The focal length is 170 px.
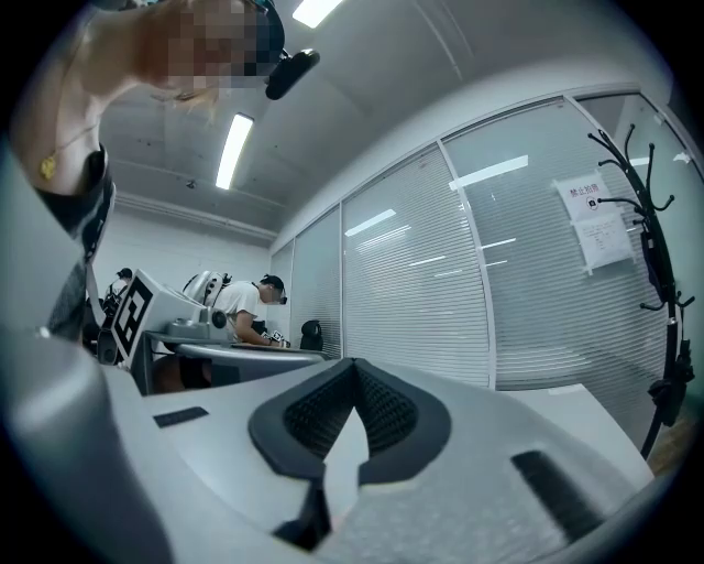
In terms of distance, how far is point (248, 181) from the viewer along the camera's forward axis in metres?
2.518

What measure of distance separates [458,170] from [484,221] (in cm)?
40.2

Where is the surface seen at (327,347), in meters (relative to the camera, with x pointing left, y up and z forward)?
(0.238, -0.650, 1.428)

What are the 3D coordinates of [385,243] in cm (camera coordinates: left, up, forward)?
(-23.6, 23.9, 117.4)

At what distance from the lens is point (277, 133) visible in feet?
5.959

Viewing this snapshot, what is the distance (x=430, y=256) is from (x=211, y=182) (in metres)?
3.435

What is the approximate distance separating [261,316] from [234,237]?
1.627m

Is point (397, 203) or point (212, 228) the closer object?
point (397, 203)

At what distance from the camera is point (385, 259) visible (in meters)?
1.153

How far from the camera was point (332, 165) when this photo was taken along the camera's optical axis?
6.286 feet

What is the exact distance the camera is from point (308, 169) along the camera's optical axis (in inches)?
97.30

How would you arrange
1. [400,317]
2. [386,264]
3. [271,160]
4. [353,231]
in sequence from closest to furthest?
1. [400,317]
2. [386,264]
3. [353,231]
4. [271,160]

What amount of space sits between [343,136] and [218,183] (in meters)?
1.799

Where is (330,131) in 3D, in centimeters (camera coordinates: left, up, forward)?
(32.1, 205.8, 187.7)

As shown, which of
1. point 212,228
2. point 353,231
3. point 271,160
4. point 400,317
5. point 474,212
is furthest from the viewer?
point 212,228

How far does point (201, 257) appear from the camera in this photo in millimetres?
2307

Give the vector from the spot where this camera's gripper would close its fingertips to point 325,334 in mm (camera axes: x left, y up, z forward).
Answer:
(256, -486, 1370)

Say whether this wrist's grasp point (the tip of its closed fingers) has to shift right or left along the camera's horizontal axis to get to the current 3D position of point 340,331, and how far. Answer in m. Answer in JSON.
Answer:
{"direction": "left", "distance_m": 0.099}

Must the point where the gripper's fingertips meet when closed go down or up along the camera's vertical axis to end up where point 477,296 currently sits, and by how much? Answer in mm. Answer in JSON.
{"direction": "down", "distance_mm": 48}

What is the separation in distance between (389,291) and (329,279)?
684 mm

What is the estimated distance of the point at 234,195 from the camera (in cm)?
251.4

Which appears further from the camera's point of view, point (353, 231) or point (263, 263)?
point (263, 263)

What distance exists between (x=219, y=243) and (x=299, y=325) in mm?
2327

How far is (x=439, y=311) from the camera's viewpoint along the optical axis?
0.838 meters

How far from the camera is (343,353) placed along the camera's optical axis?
1271 millimetres

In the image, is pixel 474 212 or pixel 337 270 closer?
pixel 474 212

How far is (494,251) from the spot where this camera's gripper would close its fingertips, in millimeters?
926
